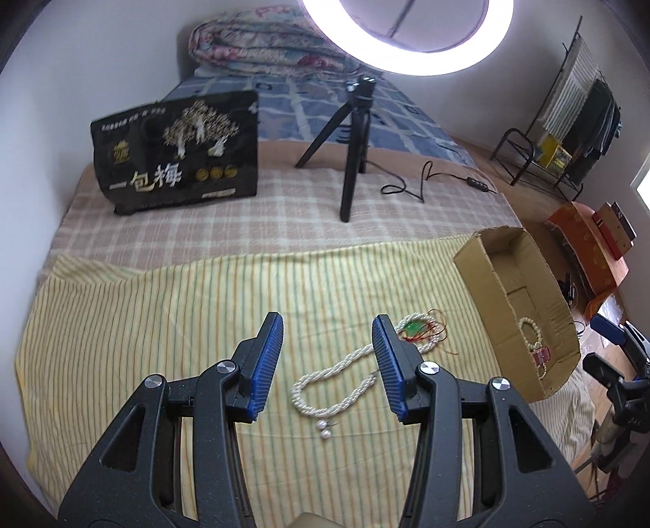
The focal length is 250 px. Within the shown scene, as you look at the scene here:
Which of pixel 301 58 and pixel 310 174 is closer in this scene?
pixel 310 174

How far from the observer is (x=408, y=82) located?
1.293 m

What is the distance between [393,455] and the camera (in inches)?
7.21

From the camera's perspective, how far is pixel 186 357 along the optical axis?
20.2 centimetres

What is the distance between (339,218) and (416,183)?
20.8cm

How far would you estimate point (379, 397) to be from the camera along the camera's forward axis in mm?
219

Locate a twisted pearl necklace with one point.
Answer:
(336, 369)

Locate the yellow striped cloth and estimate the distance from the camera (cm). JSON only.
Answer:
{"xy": [163, 325], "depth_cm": 21.1}

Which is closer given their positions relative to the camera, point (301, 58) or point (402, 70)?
point (402, 70)

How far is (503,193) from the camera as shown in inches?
51.53

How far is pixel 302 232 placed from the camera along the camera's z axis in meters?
0.324

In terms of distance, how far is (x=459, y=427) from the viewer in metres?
0.048

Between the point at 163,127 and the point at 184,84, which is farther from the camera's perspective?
the point at 184,84

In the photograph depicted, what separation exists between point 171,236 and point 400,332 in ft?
0.988

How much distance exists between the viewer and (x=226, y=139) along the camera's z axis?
10.77 inches

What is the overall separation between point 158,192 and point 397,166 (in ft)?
1.430

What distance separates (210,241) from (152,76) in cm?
67.6

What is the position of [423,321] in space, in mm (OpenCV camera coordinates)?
(118, 78, 279)

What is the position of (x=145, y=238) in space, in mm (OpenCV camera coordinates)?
(-235, -23, 263)
